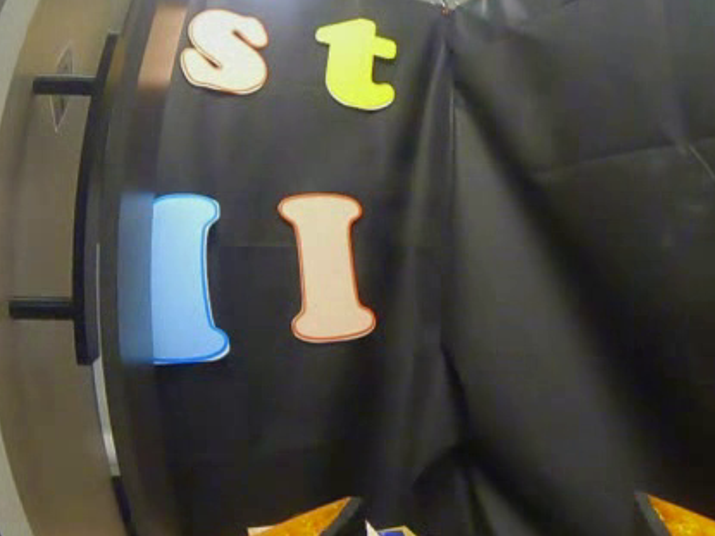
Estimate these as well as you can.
**Question:** So how far away from us is point (x=310, y=364) in this picture?
**Answer:** 1121 millimetres.

**Question:** Of point (x=557, y=299) and point (x=395, y=381), is the latter farther from the camera?
**Answer:** Yes.

**Question:** If you stretched a string from point (x=310, y=364) straight to point (x=516, y=124), how long would it be?
**Answer:** 708 millimetres.

**Question:** Work out how far point (x=509, y=426) is from the camera's viewpoint.
**Answer:** 1031 millimetres.

**Question:** Check if point (x=240, y=142) is closer to camera than point (x=595, y=40).
**Answer:** No.

**Question:** Depth reading at point (x=516, y=124)?
**Answer:** 1090 millimetres.

